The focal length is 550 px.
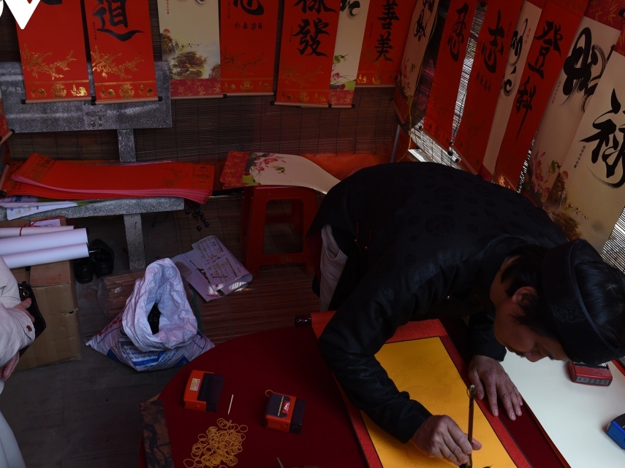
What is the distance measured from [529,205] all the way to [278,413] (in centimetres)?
122

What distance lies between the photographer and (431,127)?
3.83 m

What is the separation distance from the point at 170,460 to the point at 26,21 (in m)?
3.11

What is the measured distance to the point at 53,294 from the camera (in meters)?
3.11

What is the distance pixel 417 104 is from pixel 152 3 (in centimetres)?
203

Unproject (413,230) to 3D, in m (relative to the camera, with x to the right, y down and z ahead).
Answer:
(0.34, -0.01, 1.83)

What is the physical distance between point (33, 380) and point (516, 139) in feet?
10.0

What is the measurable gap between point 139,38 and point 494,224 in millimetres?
2941

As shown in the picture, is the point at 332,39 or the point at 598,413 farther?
the point at 332,39

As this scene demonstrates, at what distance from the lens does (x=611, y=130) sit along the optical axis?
2137 millimetres

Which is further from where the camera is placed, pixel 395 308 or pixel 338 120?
pixel 338 120

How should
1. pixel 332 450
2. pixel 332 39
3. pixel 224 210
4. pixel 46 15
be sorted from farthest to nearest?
pixel 224 210
pixel 332 39
pixel 46 15
pixel 332 450

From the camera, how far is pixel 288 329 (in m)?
2.09

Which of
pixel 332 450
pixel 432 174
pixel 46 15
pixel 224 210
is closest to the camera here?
pixel 332 450

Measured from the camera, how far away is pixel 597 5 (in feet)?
7.49

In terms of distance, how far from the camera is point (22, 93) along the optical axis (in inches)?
147

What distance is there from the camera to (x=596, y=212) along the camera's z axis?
2238 millimetres

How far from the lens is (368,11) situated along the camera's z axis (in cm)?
412

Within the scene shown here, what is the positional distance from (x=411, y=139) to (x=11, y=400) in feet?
11.0

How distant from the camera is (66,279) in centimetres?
314

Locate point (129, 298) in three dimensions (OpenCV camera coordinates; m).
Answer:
(-1.12, 0.39, 3.33)

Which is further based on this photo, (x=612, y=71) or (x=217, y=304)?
(x=217, y=304)

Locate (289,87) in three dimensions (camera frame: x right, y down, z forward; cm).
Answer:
(-18, -115, 433)
